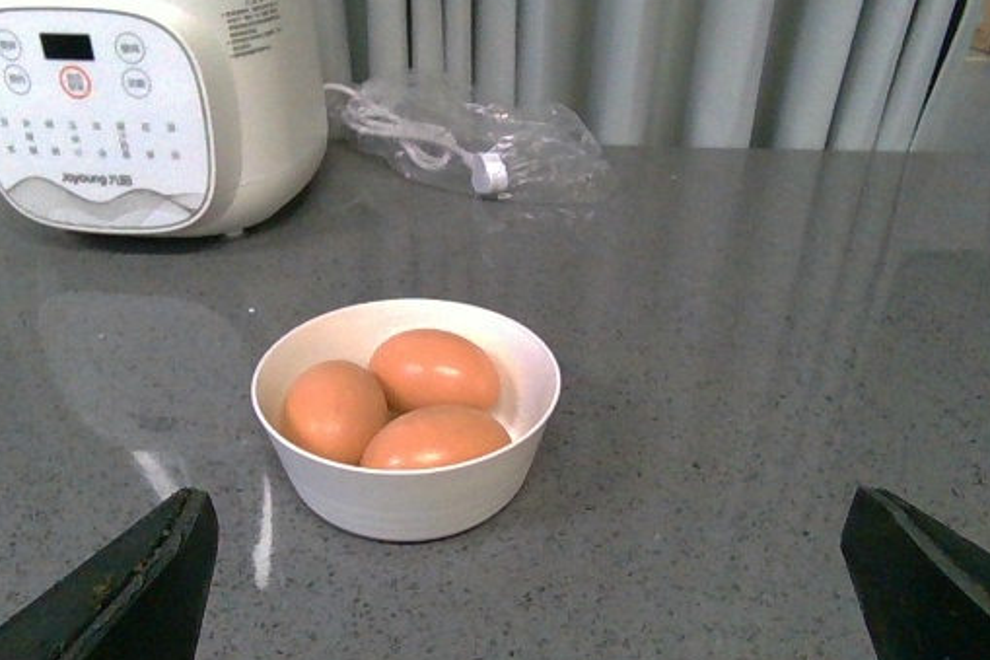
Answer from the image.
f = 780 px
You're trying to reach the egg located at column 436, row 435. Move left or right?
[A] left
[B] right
A
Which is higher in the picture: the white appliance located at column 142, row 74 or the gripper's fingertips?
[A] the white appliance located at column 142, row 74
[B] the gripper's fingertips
A
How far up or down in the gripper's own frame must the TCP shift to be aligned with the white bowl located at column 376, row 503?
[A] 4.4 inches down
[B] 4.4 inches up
A
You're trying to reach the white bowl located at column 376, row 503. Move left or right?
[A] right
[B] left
B
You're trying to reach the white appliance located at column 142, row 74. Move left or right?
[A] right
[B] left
B
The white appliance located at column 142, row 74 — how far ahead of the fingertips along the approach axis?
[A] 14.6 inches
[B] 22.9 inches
A
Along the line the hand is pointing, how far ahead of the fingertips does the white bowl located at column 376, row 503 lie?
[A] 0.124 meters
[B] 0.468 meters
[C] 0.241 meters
A
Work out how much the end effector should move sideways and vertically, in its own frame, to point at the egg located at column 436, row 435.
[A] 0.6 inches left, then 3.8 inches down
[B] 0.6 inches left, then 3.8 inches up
A
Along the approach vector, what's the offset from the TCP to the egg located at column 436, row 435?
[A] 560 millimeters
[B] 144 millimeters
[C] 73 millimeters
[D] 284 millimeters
B
